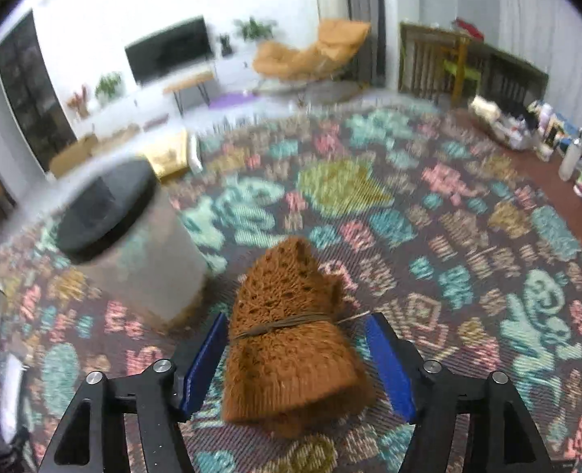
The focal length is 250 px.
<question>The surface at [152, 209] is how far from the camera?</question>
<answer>Somewhere near 13 centimetres.</answer>
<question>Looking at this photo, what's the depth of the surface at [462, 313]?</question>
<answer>The surface at [462, 313] sits about 17 centimetres away.</answer>
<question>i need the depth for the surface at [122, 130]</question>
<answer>The camera is 210 centimetres from the surface at [122, 130].</answer>
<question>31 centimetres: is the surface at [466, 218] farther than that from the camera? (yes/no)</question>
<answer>No</answer>
